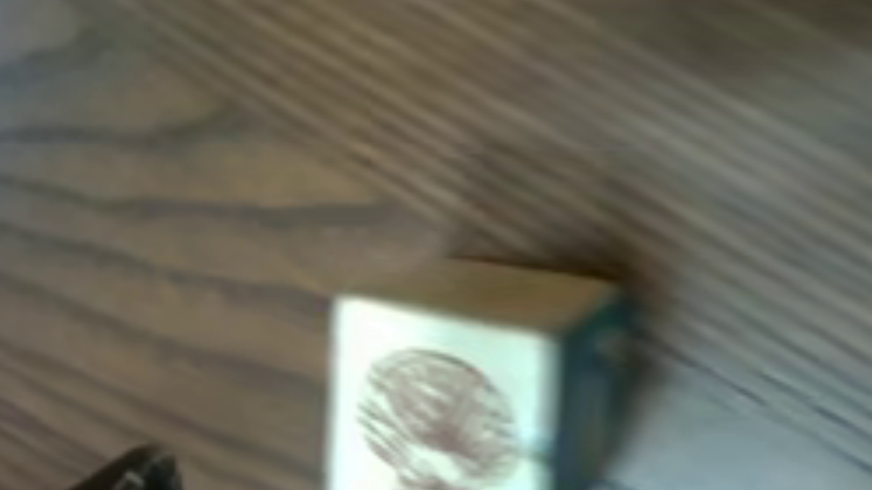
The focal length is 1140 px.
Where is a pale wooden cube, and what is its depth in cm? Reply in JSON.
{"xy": [474, 344], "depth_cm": 14.2}
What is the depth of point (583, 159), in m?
0.17
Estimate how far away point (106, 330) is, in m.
0.20
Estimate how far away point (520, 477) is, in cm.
14.2
